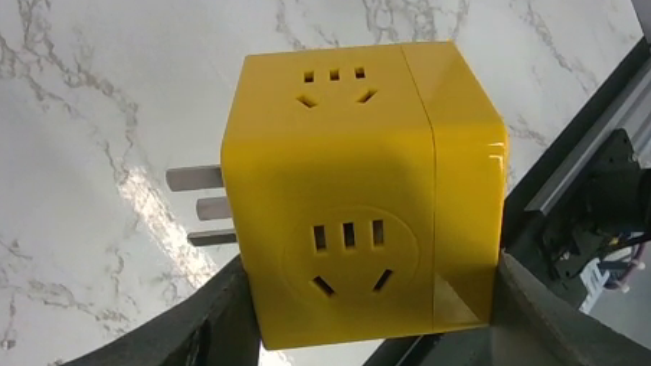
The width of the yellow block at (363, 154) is two inches.
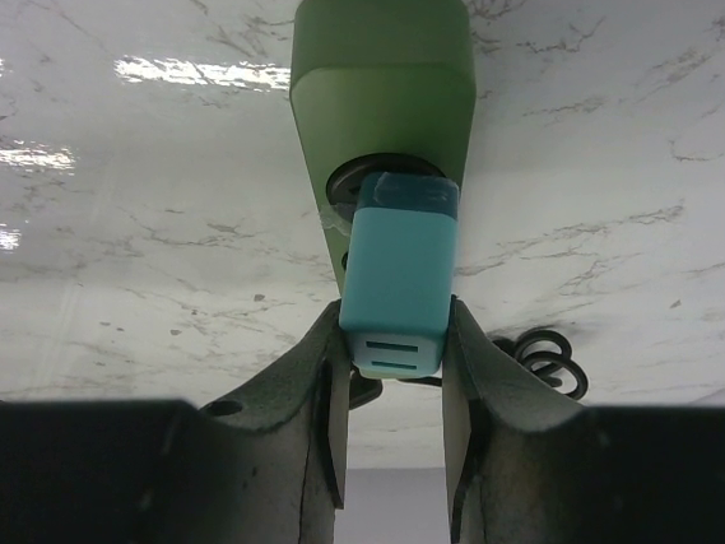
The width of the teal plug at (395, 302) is one inch.
